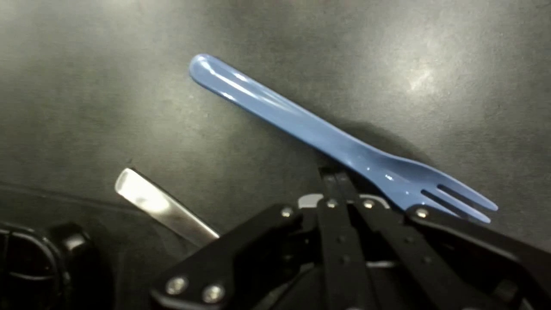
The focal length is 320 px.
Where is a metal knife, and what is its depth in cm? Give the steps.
Location: (163, 206)
Edge pixels: (158, 221), (174, 198)
Apparent size = √((174 − 158)² + (221 − 198)²) = 28 px
Real size ≈ 1.8 cm
Distance = focal length × real size ÷ apparent size = 320 × 1.8 ÷ 28 = 20.6 cm
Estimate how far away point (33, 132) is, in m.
0.213
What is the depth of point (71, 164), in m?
0.209
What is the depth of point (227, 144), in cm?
19.0
